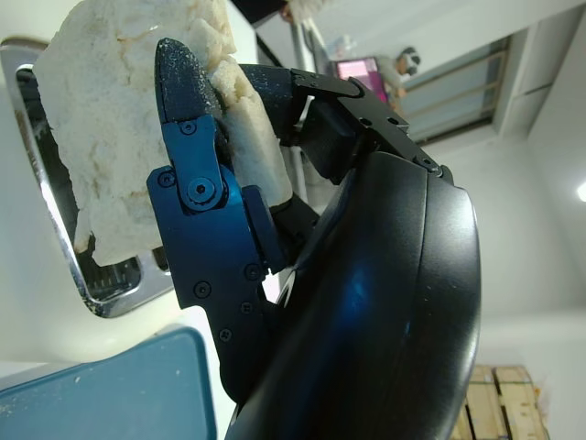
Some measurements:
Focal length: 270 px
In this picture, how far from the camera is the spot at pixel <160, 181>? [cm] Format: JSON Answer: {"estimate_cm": 7.4}
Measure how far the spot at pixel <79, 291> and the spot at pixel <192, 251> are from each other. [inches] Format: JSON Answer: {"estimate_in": 4.1}
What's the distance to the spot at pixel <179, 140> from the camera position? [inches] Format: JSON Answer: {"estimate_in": 2.9}
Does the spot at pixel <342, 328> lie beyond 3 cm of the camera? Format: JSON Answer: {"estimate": true}
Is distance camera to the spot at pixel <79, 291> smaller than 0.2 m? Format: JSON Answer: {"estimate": true}
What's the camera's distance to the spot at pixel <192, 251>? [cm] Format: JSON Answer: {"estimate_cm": 7.2}
